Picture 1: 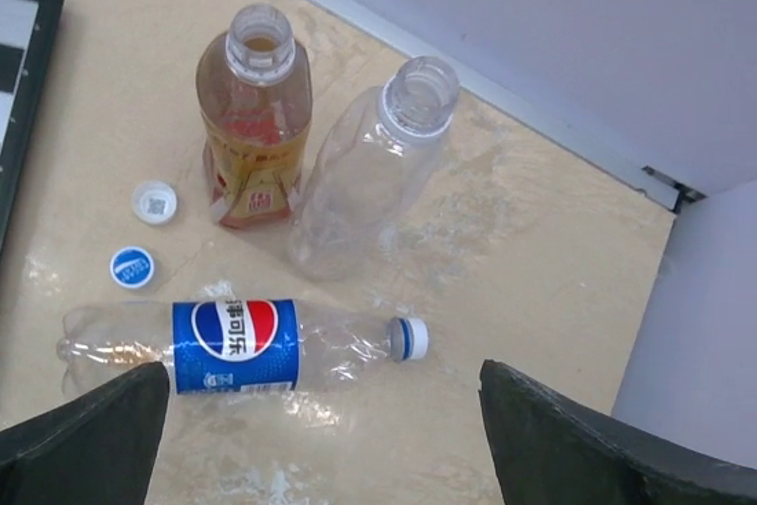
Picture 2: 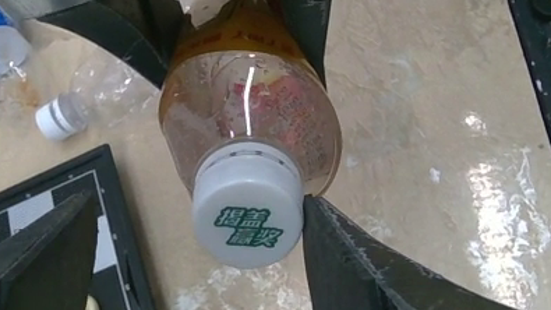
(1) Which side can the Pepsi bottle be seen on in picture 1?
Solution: left
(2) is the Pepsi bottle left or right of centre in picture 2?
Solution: left
